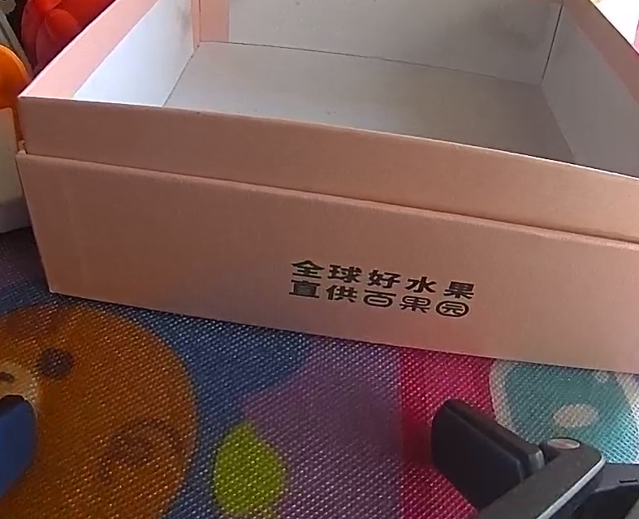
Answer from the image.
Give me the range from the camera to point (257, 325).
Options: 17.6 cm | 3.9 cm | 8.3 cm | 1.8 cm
17.6 cm

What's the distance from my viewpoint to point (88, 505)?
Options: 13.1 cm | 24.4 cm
13.1 cm

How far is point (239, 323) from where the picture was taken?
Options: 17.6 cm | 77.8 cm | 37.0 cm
17.6 cm

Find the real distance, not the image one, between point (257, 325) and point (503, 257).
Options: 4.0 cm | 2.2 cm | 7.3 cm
7.3 cm

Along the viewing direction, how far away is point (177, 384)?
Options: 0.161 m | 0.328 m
0.161 m

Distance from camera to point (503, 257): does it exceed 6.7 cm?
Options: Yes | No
Yes

